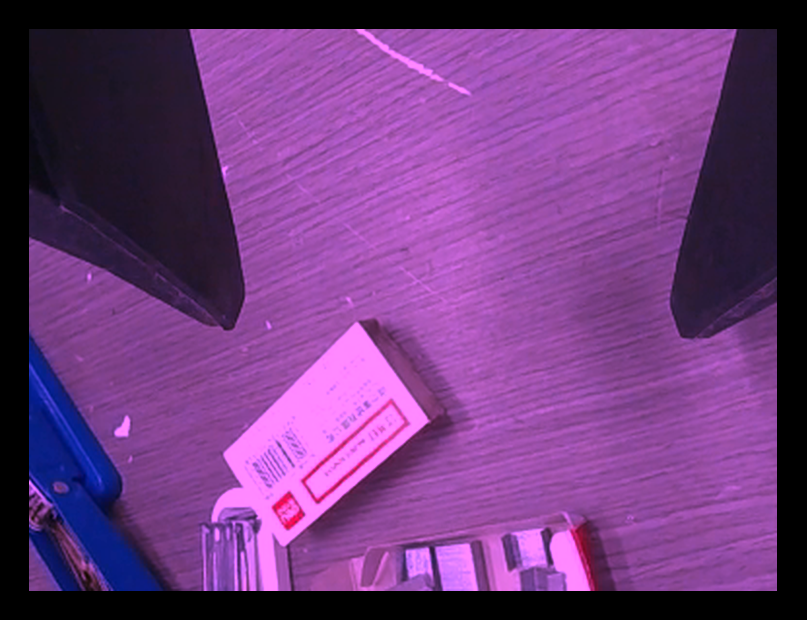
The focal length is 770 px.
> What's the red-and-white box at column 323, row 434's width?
~37 mm.
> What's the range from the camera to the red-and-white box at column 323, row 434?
~235 mm.
